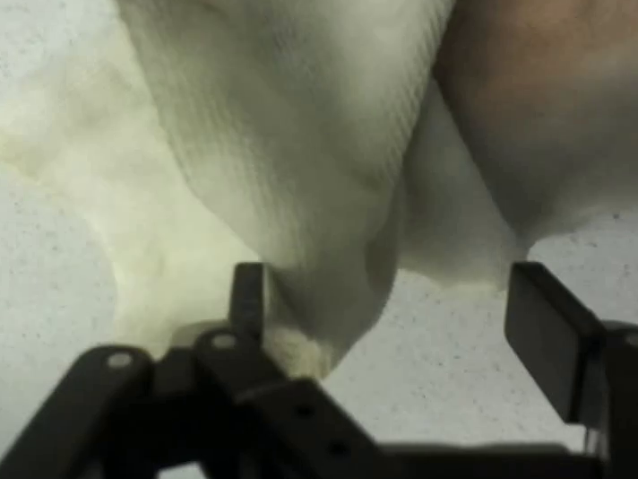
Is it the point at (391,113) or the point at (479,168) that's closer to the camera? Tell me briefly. The point at (391,113) is nearer the lens.
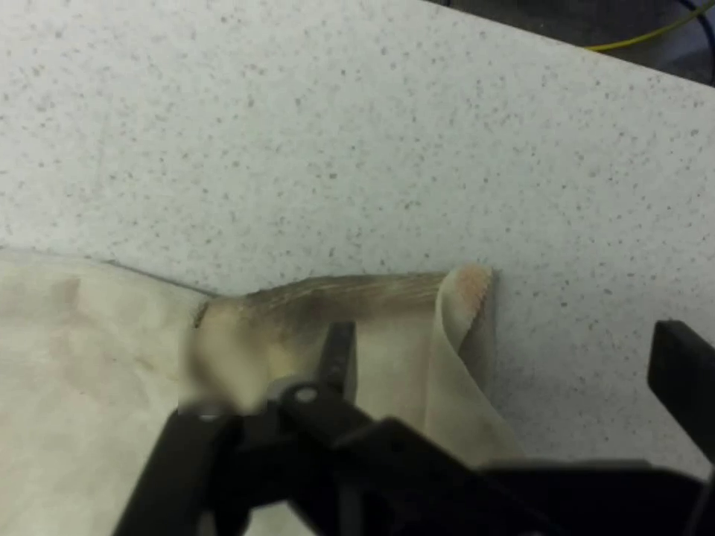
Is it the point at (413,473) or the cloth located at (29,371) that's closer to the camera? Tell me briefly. The point at (413,473) is nearer the lens.
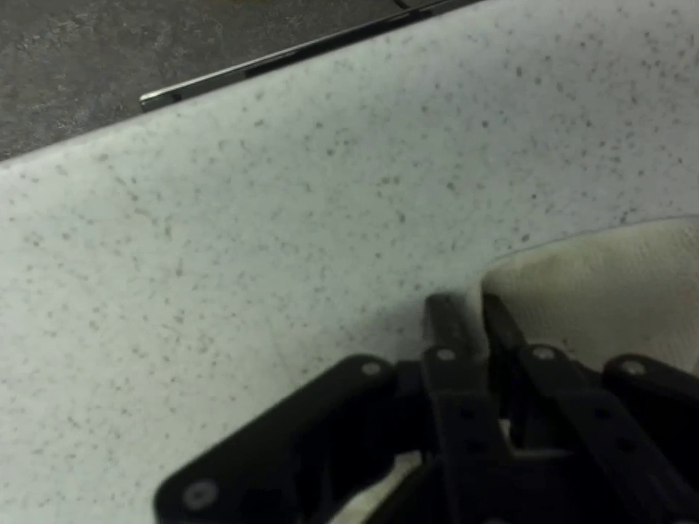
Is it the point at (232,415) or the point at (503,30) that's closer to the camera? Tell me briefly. The point at (503,30) is nearer the lens.
